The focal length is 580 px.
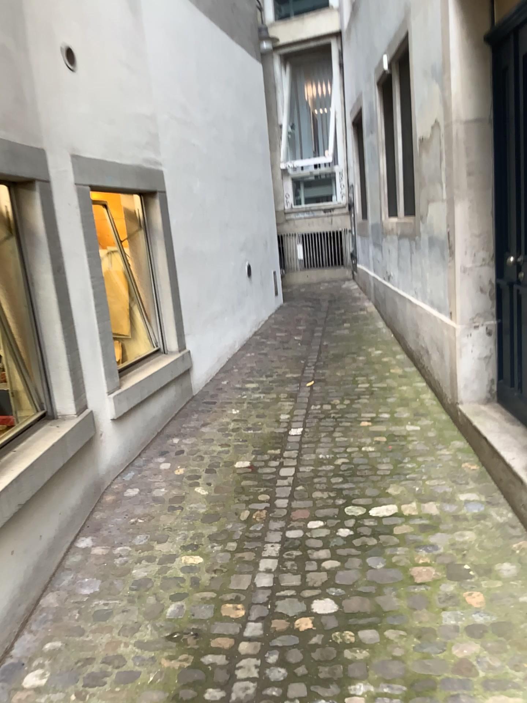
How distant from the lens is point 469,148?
3.18 meters

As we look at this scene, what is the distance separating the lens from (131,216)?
163 inches

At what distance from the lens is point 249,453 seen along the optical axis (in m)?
3.50

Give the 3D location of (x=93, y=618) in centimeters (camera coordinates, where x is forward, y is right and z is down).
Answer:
(228, -66, 107)

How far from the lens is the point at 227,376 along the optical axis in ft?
15.9

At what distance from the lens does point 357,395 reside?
4.22 m

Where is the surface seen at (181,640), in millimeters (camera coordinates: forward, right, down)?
(2123, -296, 1079)

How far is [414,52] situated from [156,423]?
2.97 metres

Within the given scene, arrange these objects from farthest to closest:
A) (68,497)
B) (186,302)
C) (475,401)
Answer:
1. (186,302)
2. (475,401)
3. (68,497)

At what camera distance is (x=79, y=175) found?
312cm

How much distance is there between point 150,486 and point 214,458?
1.40 ft

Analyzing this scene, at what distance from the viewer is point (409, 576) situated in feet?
7.58

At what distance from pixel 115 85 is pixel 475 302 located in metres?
2.51

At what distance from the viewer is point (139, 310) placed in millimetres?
4230

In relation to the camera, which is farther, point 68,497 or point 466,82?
point 466,82

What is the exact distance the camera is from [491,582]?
7.30ft

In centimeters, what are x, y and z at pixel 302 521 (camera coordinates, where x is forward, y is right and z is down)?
(277, 19, 85)

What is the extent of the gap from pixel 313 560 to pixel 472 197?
2121 mm

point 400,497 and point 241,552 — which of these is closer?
point 241,552

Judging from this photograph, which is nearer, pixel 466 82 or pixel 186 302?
pixel 466 82

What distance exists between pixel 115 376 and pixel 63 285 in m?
0.77

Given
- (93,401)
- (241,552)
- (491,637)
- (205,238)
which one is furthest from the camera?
(205,238)

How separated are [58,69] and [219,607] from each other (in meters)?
2.66
